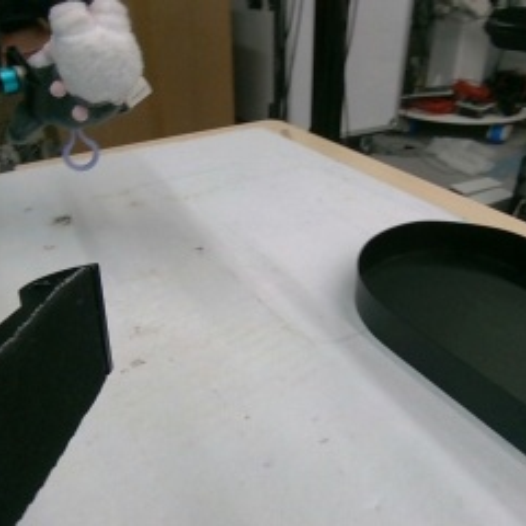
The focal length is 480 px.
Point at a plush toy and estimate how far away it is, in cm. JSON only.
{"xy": [86, 84], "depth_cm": 27.5}
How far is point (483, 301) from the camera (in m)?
0.357
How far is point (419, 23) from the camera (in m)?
2.909
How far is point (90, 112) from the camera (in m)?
0.301
